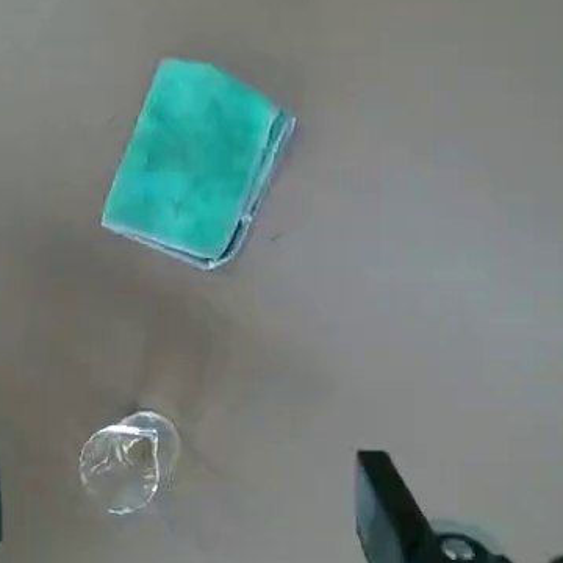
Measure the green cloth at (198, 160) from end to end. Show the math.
Actual span ≈ 14.5 cm
Edge pixels: (162, 249), (233, 78)
Apparent span = sqrt((233 - 162)^2 + (249 - 78)^2) = 185 px
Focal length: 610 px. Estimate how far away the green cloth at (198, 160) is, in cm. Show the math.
Distance from the camera = focal length * actual span / apparent span = 610 * 14.5 / 185 = 47.8 cm
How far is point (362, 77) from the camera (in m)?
0.474
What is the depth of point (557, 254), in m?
0.439
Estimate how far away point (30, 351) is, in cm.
51.2
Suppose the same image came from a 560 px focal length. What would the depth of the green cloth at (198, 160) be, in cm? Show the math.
Distance from the camera = focal length * actual span / apparent span = 560 * 14.5 / 185 = 43.9 cm
